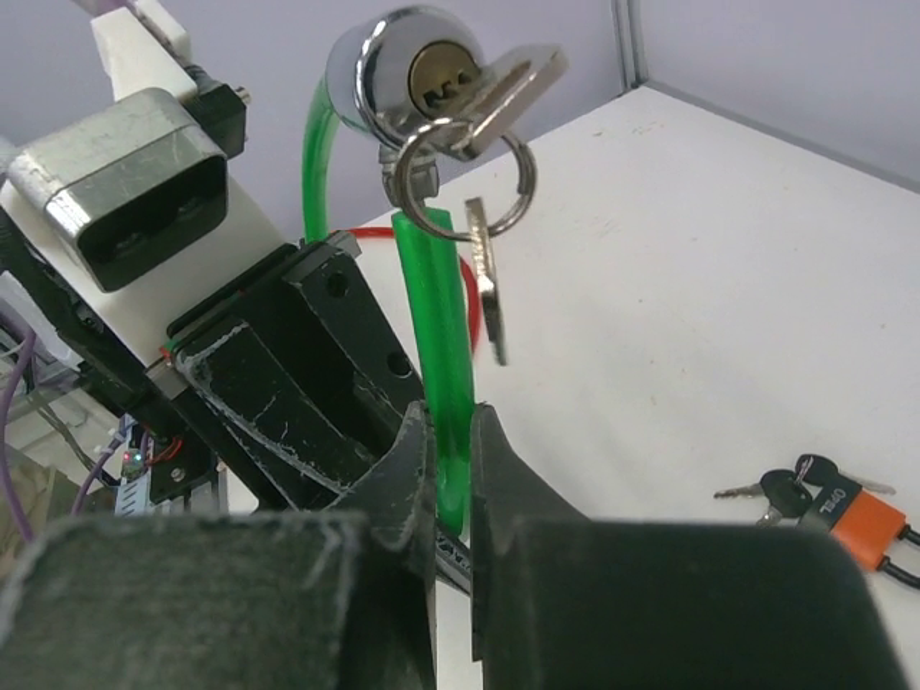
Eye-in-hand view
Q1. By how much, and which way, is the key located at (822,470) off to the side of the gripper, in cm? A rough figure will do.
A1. 24 cm right.

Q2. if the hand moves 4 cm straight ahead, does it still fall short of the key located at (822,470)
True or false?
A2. true

